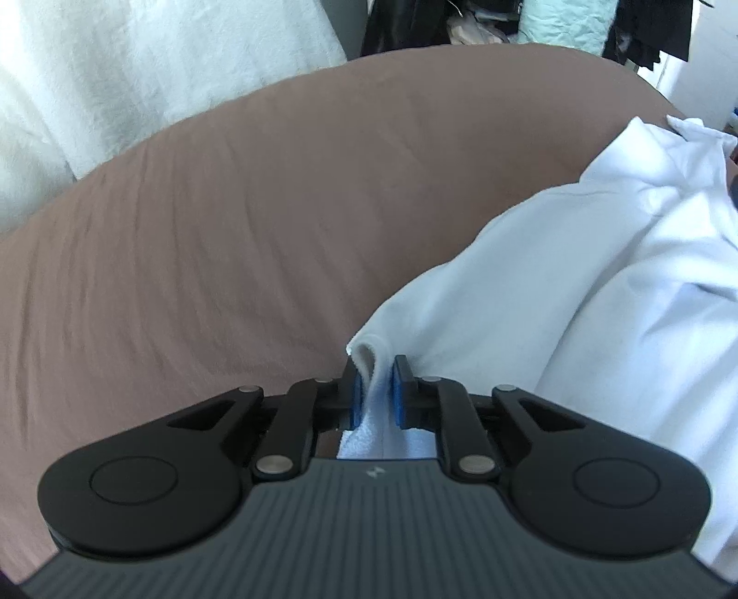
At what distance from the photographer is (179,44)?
0.342m

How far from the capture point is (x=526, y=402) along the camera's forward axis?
0.087 metres

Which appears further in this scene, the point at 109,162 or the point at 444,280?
the point at 109,162

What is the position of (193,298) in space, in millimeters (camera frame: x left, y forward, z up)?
(110, 192, -7)

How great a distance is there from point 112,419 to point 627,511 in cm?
23.5

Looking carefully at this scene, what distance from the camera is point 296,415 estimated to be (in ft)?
0.261

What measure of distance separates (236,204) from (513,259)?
0.619 feet

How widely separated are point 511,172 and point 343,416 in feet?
0.736

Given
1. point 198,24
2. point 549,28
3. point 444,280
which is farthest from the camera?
point 549,28

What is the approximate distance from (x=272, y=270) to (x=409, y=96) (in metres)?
0.226

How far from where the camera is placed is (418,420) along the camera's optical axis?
99 millimetres

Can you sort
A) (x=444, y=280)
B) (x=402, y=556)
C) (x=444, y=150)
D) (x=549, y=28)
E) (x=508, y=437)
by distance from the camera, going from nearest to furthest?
(x=402, y=556) < (x=508, y=437) < (x=444, y=280) < (x=444, y=150) < (x=549, y=28)

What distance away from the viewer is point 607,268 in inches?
6.90

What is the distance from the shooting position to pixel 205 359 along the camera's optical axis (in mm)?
173

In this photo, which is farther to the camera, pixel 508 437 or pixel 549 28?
pixel 549 28

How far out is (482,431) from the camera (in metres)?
0.072

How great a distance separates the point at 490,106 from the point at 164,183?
314 millimetres

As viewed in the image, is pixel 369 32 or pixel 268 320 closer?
pixel 268 320

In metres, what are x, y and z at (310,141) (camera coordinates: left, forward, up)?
(0.052, 0.265, 0.122)

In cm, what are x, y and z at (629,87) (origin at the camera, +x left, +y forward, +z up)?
(-41.4, 36.4, 32.3)

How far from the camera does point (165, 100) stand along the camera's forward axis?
1.273ft

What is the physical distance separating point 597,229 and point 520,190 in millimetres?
66

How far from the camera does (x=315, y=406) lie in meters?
0.089
